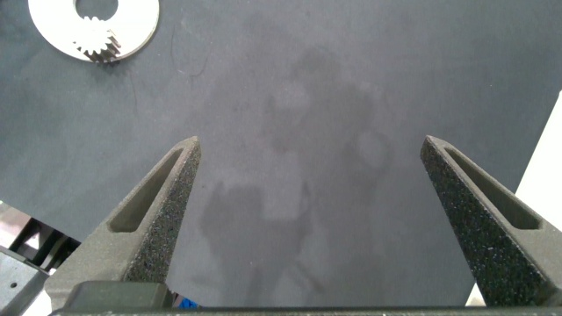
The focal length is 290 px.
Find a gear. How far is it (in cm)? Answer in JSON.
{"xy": [98, 45], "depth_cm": 31.3}
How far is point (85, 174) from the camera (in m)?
0.33
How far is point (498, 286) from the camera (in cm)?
7.9
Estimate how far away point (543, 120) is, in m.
0.41
